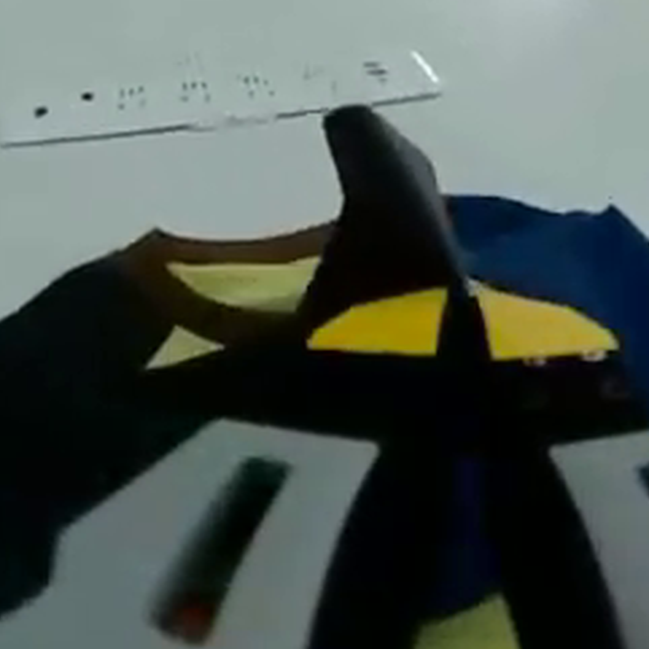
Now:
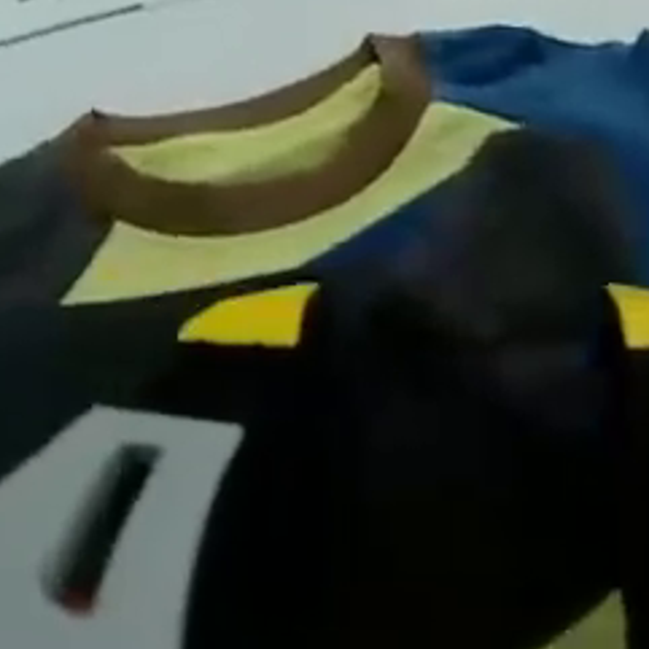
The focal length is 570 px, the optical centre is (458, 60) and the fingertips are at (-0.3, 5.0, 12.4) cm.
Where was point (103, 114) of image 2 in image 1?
[165, 233]
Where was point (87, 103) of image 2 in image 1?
[150, 220]
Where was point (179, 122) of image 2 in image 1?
[228, 249]
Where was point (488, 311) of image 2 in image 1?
[446, 430]
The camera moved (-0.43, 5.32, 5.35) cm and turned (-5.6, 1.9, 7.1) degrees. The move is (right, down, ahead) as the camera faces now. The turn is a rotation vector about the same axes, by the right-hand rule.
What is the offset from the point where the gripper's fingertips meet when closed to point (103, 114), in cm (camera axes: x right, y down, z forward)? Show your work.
Same point in image 1: (165, 233)
Lens distortion: too large to triangulate
Estimated depth ≈ 17.8 cm
Right of the camera ≈ -12.9 cm
Down from the camera ≈ 2.0 cm
Offset = (right, down, depth) − fingertips = (-12.9, 2.0, 17.8) − (-0.3, 5.0, 12.4) = (-12.6, -3.0, 5.4) cm
Would closing now pinch that exact spot? no
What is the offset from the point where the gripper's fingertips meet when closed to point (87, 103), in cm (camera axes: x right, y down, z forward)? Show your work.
Same point in image 1: (150, 220)
Lens distortion: too large to triangulate
Estimated depth ≈ 18.7 cm
Right of the camera ≈ -14.4 cm
Down from the camera ≈ 1.7 cm
Offset = (right, down, depth) − fingertips = (-14.4, 1.7, 18.7) − (-0.3, 5.0, 12.4) = (-14.1, -3.3, 6.3) cm
Would closing now pinch that exact spot? no
